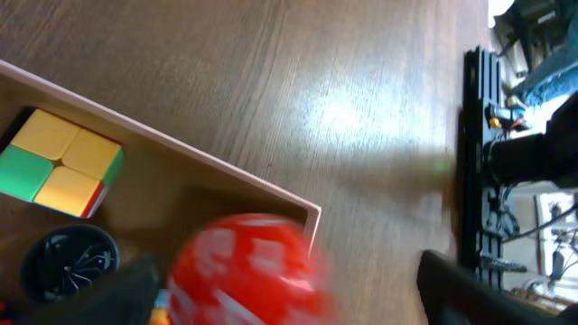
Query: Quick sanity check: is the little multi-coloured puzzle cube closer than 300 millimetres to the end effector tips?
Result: yes
